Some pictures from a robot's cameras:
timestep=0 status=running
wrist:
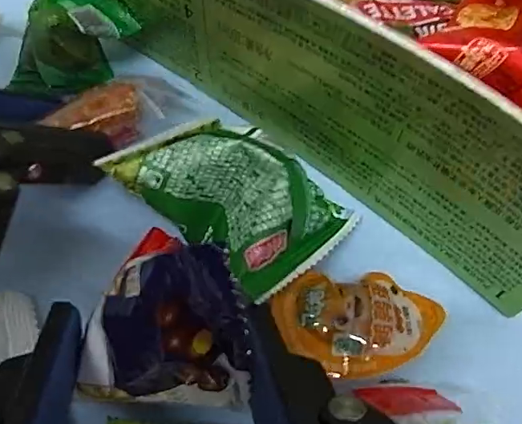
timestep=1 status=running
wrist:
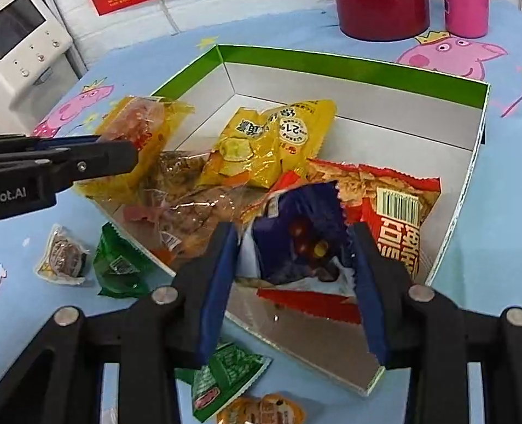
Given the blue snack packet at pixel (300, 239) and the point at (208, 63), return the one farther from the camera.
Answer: That's the point at (208, 63).
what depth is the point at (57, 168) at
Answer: Approximately 0.127m.
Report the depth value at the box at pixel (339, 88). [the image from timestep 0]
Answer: Close to 0.139m.
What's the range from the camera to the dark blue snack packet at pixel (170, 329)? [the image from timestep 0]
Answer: It's roughly 0.102m from the lens.
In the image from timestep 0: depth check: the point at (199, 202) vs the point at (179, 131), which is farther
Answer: The point at (179, 131).
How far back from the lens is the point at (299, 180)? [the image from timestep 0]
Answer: About 0.137m.
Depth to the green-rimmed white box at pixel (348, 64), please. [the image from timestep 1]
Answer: Its depth is about 0.249m.
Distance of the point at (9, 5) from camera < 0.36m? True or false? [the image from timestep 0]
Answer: True.
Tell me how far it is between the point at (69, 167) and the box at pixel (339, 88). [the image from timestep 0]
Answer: They're about 0.084m apart.
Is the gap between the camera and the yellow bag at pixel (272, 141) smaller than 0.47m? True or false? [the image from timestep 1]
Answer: True.
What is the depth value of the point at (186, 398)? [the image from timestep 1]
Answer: Estimated at 0.195m.
